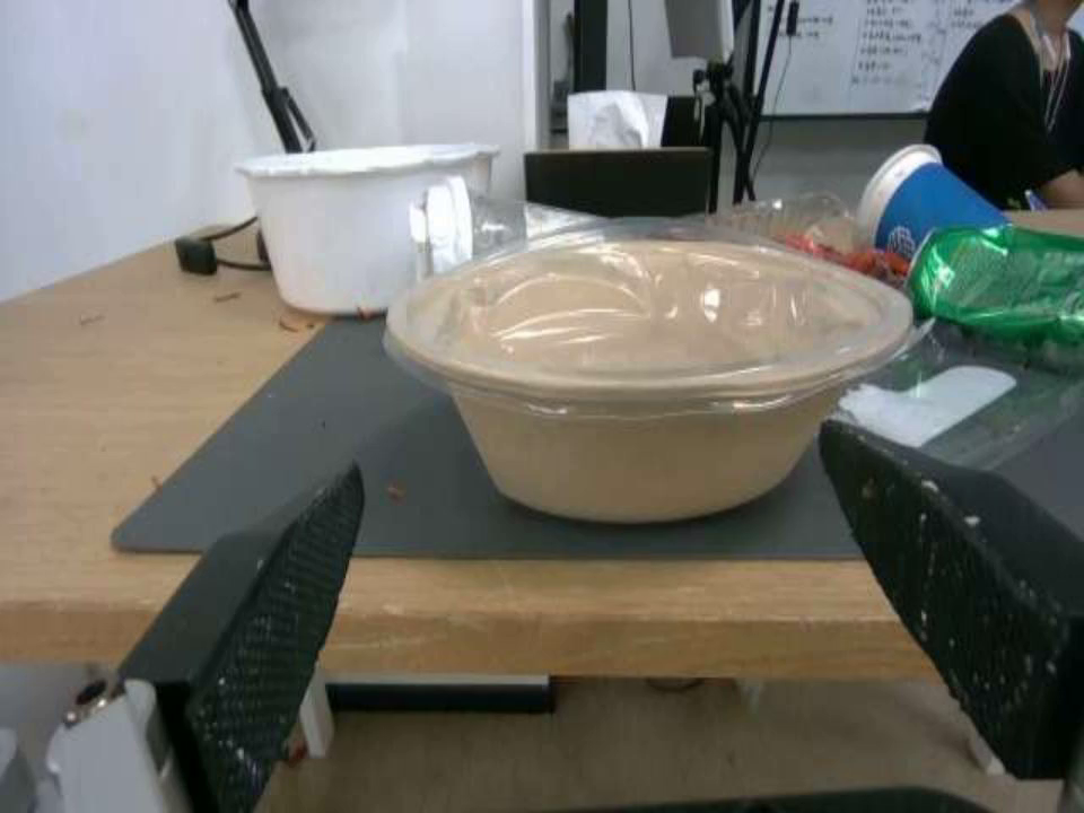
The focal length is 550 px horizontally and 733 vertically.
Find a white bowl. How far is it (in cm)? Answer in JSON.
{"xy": [656, 329], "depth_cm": 26.8}
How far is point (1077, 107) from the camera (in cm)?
157.6
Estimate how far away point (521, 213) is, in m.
0.365
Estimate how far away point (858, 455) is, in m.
0.104
